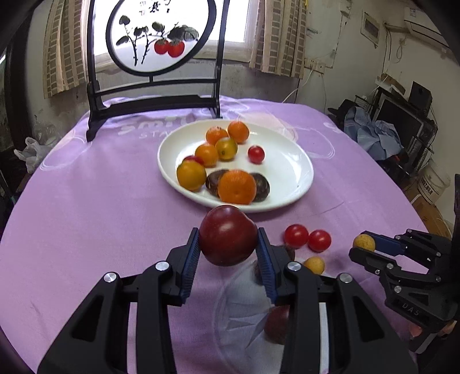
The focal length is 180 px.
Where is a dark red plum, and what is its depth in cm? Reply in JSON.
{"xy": [228, 235], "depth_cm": 9.8}
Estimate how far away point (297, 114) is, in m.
0.516
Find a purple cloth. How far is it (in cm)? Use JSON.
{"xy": [86, 207], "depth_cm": 19.8}
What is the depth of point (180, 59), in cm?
31.0
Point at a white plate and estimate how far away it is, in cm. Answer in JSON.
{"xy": [290, 184], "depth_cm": 26.8}
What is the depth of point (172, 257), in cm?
9.0
